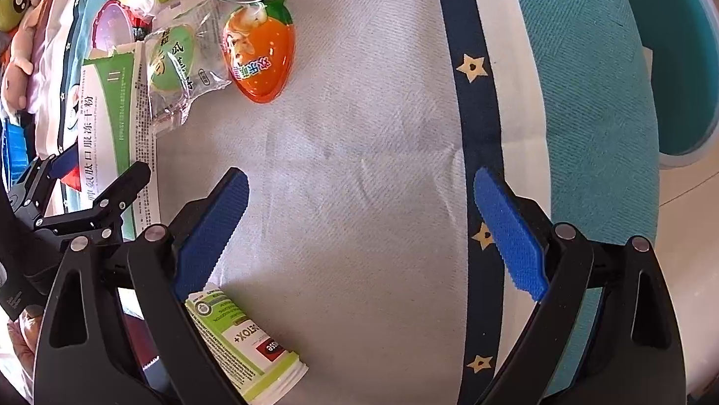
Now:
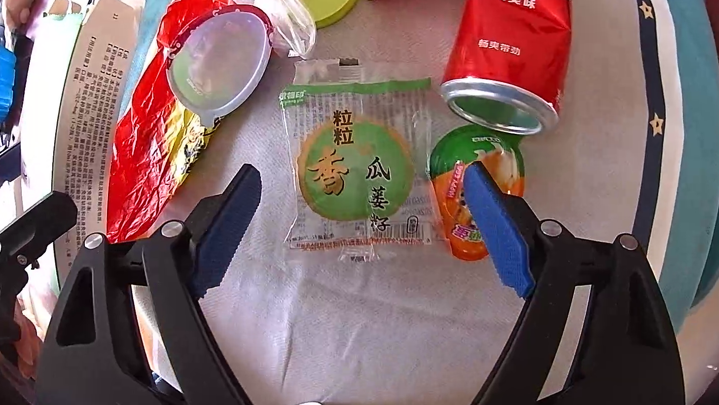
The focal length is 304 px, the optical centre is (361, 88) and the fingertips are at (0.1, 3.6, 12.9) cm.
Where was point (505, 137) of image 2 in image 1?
[262, 0]
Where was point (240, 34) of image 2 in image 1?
[124, 19]
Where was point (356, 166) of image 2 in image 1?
[167, 52]
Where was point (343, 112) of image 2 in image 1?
[167, 29]
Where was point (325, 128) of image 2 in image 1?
[158, 41]
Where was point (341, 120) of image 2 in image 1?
[165, 33]
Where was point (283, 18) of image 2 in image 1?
out of view
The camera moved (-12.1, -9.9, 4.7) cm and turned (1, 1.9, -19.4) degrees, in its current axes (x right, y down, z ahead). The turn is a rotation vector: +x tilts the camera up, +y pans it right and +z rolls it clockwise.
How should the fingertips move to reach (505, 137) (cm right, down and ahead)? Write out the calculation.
Same point in image 1: (262, 0)
Lens distortion: too large to triangulate
Depth: about 14.0 cm
Right of the camera: about 7.2 cm
Down from the camera: about 2.5 cm
Offset = (right, down, depth) - fingertips = (7.2, 2.5, 14.0) - (0.1, 3.6, 12.9) = (7.1, -1.1, 1.1) cm
Is that point where the fingertips would close? no
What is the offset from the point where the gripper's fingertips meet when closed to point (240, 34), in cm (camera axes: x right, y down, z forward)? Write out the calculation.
Same point in image 1: (124, 19)
Lens distortion: too large to triangulate
Depth: about 15.5 cm
Right of the camera: about -6.6 cm
Down from the camera: about -3.0 cm
Offset = (right, down, depth) - fingertips = (-6.6, -3.0, 15.5) - (0.1, 3.6, 12.9) = (-6.7, -6.6, 2.6) cm
Is that point where the fingertips would close? no
